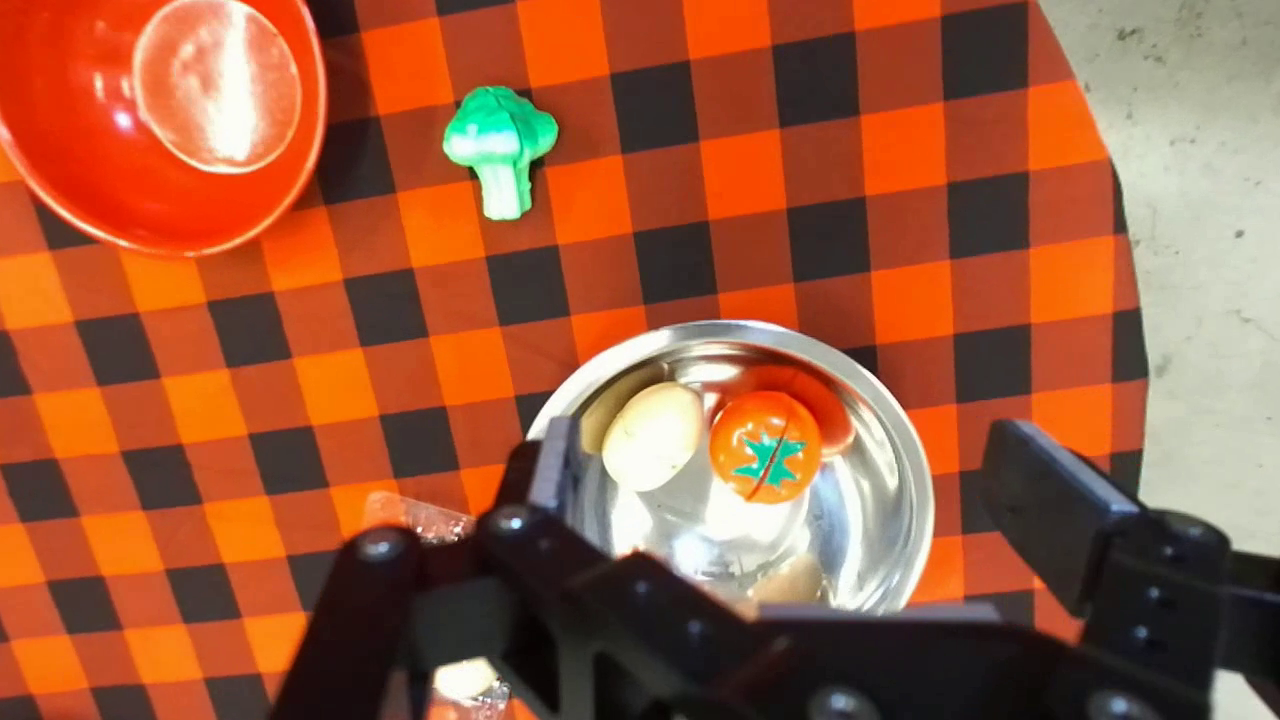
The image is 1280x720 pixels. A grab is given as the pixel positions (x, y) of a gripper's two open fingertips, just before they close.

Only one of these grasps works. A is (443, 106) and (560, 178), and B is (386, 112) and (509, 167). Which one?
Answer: A

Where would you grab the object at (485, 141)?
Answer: [[437, 121], [557, 184]]

